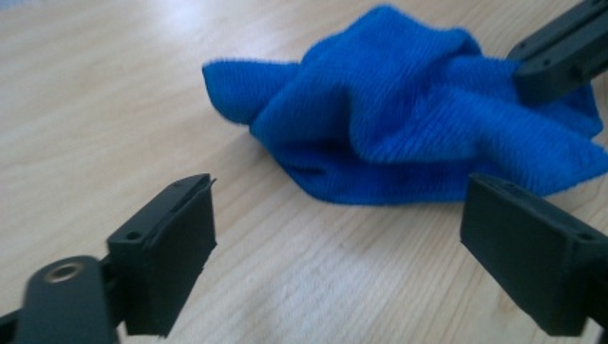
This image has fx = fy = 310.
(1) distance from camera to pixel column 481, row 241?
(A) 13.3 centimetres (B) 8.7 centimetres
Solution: B
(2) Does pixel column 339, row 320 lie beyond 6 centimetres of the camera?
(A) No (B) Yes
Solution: B
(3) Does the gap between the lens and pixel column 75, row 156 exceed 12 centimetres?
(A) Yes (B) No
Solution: A
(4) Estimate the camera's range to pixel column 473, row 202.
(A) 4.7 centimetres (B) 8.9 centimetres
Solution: B
